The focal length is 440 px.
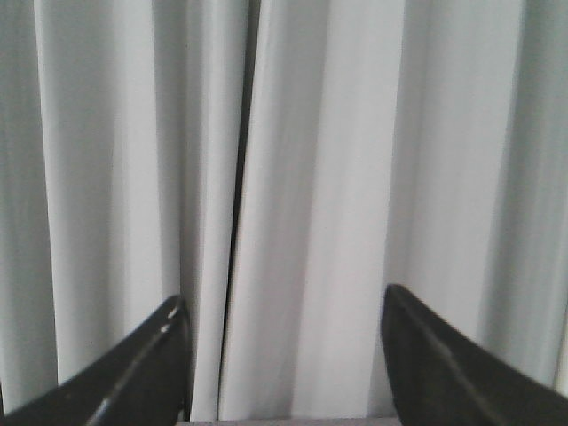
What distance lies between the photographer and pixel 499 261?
0.673 m

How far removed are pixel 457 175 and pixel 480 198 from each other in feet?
0.154

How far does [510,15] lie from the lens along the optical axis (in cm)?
58.6

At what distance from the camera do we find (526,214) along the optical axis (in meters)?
0.678

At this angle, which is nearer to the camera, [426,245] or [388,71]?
[388,71]

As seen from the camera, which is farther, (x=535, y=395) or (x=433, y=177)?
(x=433, y=177)

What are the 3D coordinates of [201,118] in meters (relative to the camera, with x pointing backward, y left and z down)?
(-0.588, 0.107, -0.113)

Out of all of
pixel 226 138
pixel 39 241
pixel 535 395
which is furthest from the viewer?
pixel 39 241

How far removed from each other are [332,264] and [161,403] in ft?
1.954

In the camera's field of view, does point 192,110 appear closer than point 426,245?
Yes

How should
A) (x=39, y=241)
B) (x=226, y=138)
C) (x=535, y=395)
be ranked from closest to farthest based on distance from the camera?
(x=535, y=395) < (x=226, y=138) < (x=39, y=241)

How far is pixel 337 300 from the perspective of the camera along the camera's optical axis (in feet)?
2.233

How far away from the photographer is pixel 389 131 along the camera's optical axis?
1.998 feet

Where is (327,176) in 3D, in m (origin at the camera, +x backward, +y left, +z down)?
(-0.652, -0.068, -0.040)

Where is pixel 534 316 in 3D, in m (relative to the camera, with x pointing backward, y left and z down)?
(-0.700, -0.402, 0.180)

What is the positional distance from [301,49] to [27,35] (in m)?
0.349

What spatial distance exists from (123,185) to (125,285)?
5.93 inches

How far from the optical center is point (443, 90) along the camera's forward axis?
0.631 metres

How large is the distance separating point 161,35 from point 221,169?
18.3 centimetres

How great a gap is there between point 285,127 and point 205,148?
115 mm

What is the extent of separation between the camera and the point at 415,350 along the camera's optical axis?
3.50 inches

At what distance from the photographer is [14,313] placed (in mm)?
655

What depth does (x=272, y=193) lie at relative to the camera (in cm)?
62.5
